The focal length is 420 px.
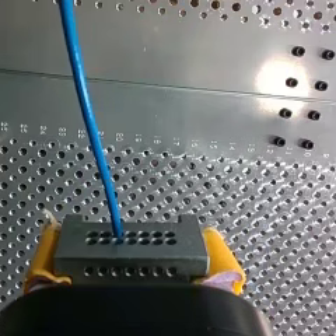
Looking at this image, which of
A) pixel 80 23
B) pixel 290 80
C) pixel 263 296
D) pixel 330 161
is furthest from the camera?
pixel 263 296

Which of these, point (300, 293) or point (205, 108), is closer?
point (205, 108)

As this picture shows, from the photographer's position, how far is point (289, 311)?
20.47 inches

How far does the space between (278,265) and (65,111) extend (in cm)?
29.7

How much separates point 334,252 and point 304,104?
177mm

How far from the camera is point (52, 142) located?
433 millimetres

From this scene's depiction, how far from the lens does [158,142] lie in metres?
0.45

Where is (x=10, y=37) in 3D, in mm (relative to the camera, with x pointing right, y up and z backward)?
(-152, 127, -400)

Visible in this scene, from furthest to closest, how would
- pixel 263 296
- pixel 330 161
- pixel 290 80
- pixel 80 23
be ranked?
pixel 263 296 → pixel 330 161 → pixel 290 80 → pixel 80 23

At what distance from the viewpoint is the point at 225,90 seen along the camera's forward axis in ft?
1.44

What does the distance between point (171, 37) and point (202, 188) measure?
161mm

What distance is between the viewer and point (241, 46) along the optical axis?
428 mm

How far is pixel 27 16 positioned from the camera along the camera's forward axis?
39.7 cm

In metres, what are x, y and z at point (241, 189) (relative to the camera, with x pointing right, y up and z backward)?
(0.080, -0.024, -0.474)

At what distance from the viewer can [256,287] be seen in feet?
1.66

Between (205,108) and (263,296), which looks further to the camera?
(263,296)

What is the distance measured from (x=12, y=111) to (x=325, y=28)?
0.32 m

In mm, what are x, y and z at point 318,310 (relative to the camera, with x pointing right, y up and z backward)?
(179, -170, -523)

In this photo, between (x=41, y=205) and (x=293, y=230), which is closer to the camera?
(x=41, y=205)

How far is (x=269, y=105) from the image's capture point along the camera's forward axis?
44.7 centimetres

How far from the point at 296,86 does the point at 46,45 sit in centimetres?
25.1

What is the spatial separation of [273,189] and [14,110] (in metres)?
0.29

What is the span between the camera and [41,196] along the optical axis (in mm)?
448
